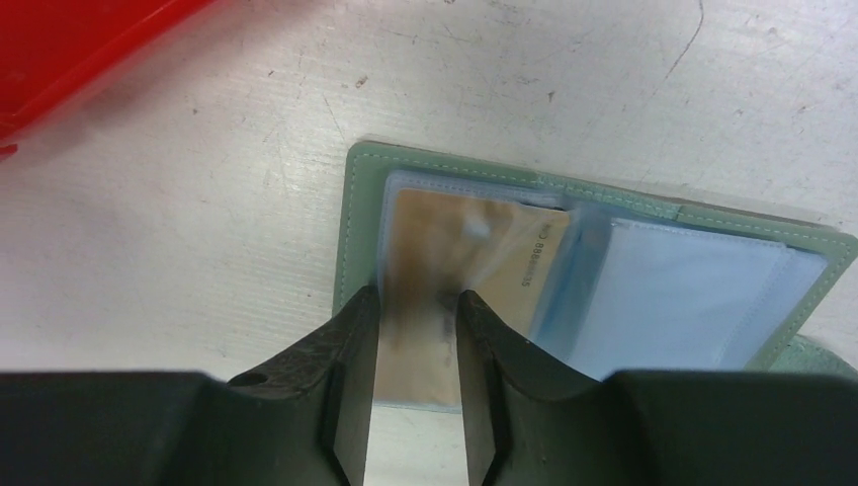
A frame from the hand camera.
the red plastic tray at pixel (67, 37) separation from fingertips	0.11 m
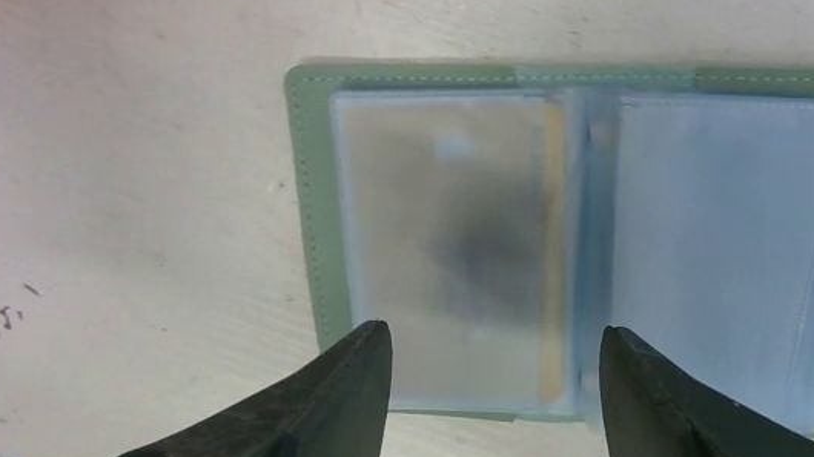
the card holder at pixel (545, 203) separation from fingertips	0.04 m
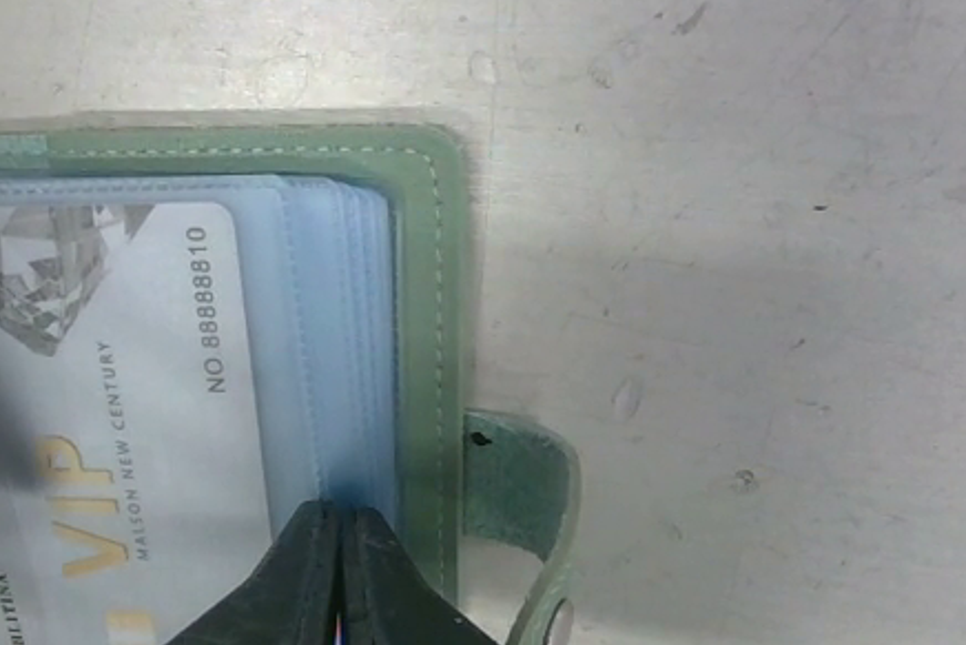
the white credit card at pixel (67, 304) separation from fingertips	0.05 m
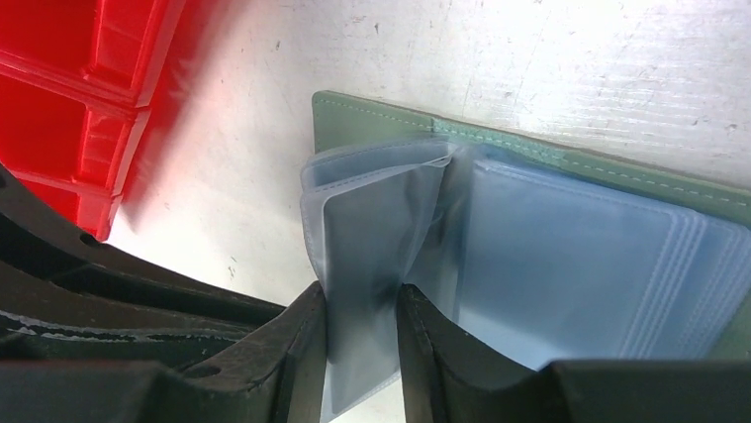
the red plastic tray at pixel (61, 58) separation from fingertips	0.18 m
